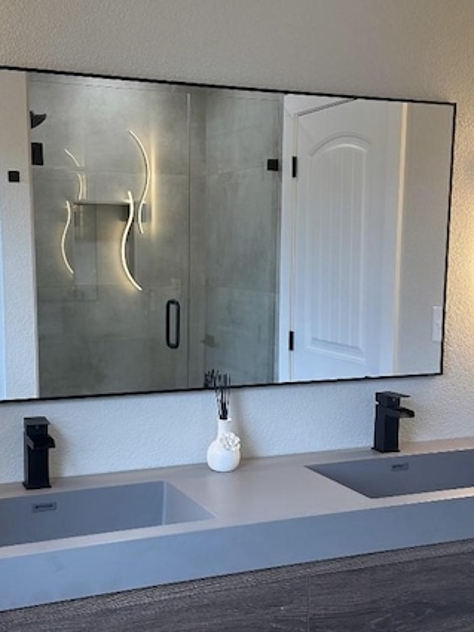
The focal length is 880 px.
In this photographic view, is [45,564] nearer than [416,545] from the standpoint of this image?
Yes

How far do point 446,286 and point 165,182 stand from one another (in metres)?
0.94

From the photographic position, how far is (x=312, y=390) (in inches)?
98.7

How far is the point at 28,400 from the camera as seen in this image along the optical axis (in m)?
2.15

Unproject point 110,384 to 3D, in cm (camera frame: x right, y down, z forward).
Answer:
(-32, 18, 225)

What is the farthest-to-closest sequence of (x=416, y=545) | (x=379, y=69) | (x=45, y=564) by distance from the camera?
(x=379, y=69) → (x=416, y=545) → (x=45, y=564)

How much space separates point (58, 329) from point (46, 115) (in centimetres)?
51

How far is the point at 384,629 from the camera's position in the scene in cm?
205

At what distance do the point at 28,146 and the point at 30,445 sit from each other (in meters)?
0.71

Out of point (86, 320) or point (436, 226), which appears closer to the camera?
point (86, 320)

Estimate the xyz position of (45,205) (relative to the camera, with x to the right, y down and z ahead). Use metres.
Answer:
(-0.46, -0.26, 2.13)

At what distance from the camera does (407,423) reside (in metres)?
2.65

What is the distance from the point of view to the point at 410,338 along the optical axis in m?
2.62

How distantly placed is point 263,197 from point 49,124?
1.96 feet

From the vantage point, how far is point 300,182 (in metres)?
2.44

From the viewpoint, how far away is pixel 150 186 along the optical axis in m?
2.24

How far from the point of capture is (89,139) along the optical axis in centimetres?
218

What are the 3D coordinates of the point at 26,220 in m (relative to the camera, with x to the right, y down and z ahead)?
(-0.51, -0.23, 2.12)

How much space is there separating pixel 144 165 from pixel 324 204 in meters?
0.53

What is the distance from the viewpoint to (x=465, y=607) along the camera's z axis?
2.15 meters

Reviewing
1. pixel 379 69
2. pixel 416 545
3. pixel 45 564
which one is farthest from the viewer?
pixel 379 69

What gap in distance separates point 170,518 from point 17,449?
417 millimetres
